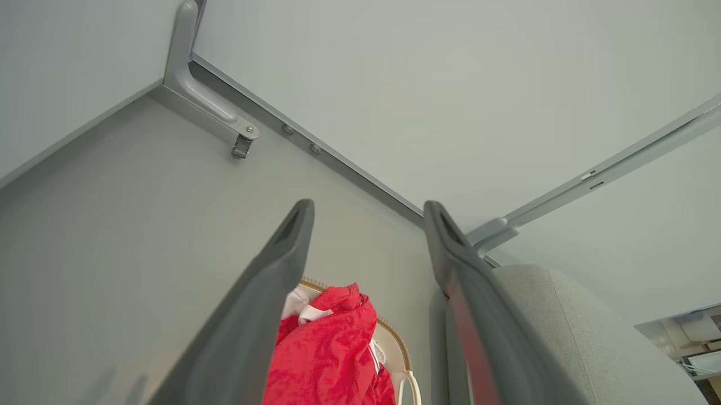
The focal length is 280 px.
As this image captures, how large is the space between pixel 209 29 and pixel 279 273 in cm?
69.7

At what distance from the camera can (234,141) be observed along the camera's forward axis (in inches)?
26.08

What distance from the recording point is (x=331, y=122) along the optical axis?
0.696m

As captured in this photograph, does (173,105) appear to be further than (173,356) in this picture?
Yes

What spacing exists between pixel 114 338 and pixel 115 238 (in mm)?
150

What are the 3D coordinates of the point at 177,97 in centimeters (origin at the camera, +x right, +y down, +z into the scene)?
(-42.7, -22.1, 62.6)

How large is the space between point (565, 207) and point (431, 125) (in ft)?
1.588

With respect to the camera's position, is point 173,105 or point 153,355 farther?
point 173,105

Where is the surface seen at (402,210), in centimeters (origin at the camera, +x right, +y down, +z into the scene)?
(14.1, 6.3, 94.0)

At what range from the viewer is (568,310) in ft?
1.712

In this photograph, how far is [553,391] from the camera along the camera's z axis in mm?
49

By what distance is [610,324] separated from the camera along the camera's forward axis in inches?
21.76

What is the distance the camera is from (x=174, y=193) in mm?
512

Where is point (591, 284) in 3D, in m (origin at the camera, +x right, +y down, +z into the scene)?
(0.866, 0.351, 1.003)

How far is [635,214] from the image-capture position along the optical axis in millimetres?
760

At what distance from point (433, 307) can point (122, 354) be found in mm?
686

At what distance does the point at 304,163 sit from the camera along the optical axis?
0.771 m

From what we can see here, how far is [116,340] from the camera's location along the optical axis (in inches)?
14.13

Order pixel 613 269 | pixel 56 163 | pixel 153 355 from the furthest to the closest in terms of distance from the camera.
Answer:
pixel 613 269 > pixel 56 163 > pixel 153 355

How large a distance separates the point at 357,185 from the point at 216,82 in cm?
47.4

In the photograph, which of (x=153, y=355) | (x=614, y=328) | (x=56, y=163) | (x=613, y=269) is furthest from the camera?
(x=613, y=269)

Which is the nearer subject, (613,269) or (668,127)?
(668,127)

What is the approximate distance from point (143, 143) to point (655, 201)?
4.127ft
